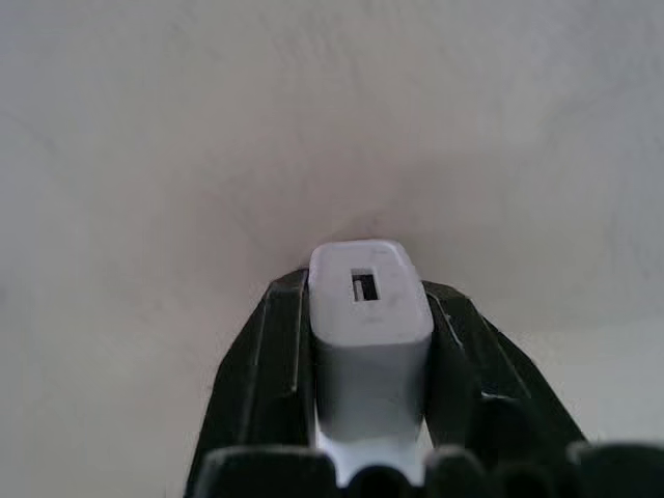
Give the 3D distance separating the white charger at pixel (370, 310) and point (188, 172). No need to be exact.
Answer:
about 5 centimetres
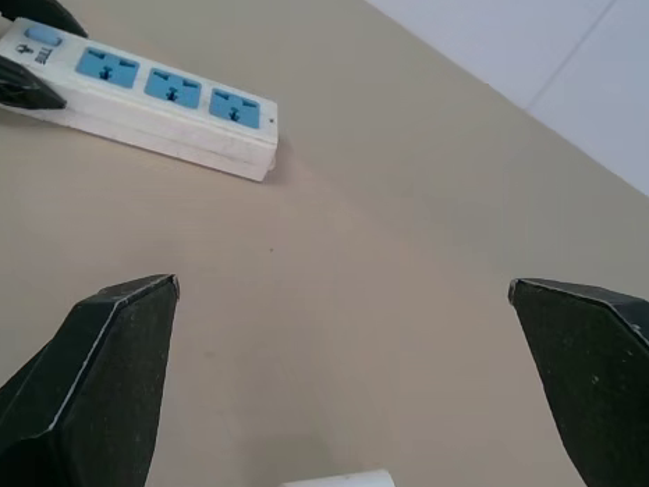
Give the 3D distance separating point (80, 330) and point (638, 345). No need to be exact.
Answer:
about 7 centimetres
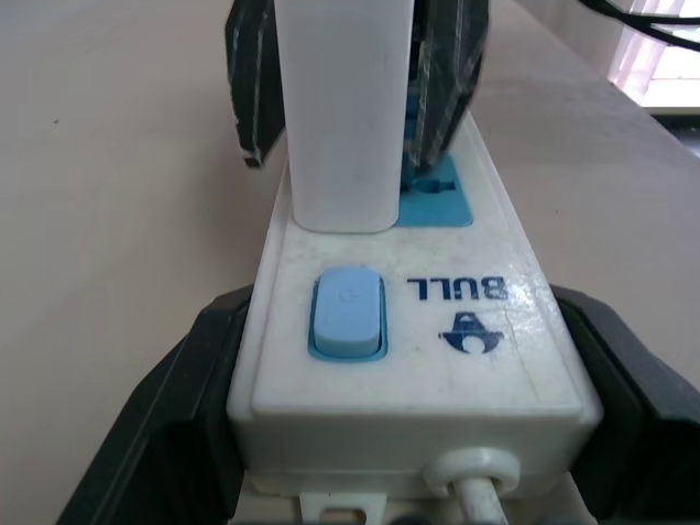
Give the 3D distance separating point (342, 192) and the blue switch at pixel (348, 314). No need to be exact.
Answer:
about 3 centimetres
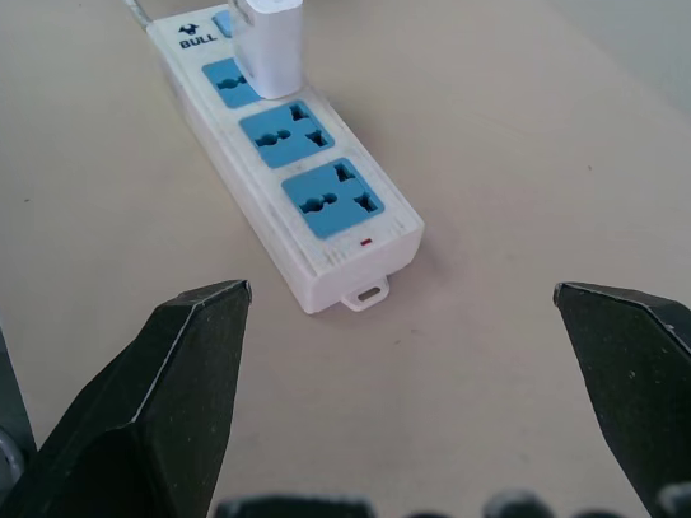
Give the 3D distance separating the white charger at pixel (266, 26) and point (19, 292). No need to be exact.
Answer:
about 15 centimetres
